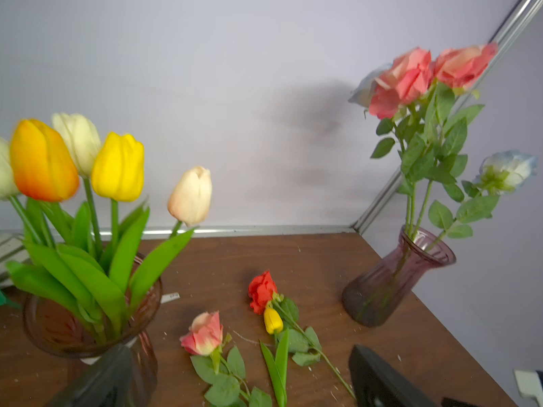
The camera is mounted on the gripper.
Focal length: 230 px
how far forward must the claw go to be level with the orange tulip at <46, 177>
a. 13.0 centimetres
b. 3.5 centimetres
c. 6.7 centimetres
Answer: c. 6.7 centimetres
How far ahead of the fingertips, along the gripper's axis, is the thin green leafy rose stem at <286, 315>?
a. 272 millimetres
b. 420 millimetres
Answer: a. 272 millimetres
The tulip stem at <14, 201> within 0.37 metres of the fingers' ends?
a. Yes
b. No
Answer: a. Yes
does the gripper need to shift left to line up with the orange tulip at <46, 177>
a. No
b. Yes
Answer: b. Yes
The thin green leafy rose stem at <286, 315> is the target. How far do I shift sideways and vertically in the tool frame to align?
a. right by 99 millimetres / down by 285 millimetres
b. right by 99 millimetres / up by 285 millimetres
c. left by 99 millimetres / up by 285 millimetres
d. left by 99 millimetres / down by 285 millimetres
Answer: a. right by 99 millimetres / down by 285 millimetres
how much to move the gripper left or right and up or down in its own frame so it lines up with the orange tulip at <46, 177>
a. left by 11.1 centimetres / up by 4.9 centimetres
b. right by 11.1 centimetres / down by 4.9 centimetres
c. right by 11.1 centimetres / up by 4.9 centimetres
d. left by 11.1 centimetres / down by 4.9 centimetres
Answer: a. left by 11.1 centimetres / up by 4.9 centimetres
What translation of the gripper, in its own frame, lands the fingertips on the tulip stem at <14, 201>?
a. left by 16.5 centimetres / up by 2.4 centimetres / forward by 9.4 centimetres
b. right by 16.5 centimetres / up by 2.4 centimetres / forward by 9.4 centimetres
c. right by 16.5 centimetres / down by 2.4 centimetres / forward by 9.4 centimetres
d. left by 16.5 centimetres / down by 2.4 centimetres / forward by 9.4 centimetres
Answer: a. left by 16.5 centimetres / up by 2.4 centimetres / forward by 9.4 centimetres
